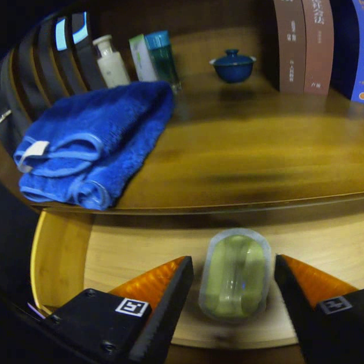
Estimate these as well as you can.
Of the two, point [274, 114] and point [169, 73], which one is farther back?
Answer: point [169, 73]
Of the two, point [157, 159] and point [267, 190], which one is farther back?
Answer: point [157, 159]
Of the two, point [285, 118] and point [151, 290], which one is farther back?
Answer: point [285, 118]
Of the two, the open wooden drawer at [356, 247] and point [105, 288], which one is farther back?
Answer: point [105, 288]
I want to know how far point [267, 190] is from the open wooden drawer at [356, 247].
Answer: 160mm
